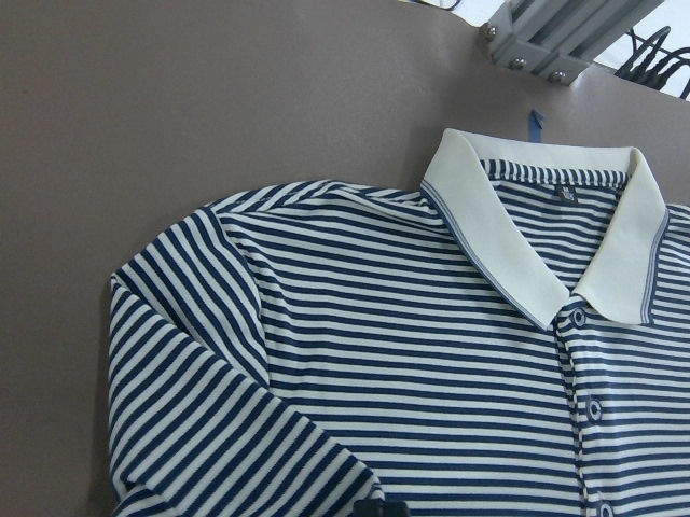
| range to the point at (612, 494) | 255 mm |
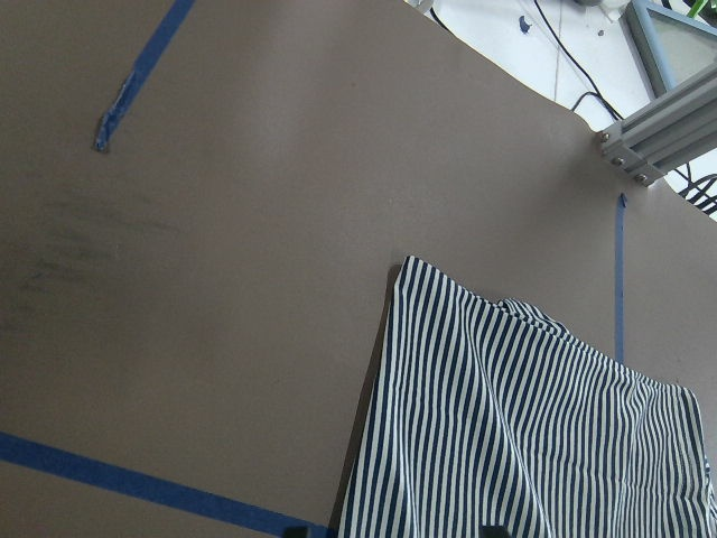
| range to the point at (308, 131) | 343 mm |
